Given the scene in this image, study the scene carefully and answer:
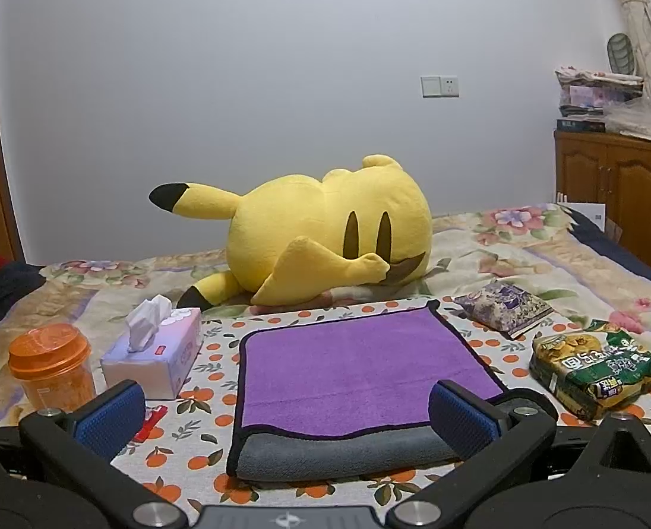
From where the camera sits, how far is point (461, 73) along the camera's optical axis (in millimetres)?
1748

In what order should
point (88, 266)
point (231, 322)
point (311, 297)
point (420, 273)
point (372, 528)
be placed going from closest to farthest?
point (372, 528) < point (231, 322) < point (311, 297) < point (420, 273) < point (88, 266)

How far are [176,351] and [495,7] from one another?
1985 mm

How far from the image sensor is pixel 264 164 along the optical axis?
5.831 feet

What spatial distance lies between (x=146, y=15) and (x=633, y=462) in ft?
6.51

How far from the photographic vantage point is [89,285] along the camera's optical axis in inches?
34.87

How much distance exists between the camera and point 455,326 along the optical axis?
615 millimetres

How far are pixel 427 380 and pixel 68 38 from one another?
6.355 ft

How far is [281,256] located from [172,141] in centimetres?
125.7

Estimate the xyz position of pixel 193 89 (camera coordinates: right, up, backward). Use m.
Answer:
(-0.527, 0.719, -1.651)

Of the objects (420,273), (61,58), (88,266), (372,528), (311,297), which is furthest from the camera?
(61,58)

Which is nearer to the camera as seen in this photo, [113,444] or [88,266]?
[113,444]

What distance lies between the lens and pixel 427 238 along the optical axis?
804 mm

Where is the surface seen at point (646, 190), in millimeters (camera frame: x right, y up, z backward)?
(1186, 282, -1294)

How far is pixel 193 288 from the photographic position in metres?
0.79

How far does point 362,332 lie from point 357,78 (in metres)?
1.40

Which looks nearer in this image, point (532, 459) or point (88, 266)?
point (532, 459)

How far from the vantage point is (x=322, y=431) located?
41.0 cm

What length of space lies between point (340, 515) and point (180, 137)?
1835 mm

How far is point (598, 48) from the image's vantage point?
173.4 cm

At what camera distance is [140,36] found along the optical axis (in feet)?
5.08

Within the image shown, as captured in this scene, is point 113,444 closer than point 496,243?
Yes

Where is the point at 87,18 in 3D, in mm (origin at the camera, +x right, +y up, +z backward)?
(-996, 1081, -1483)
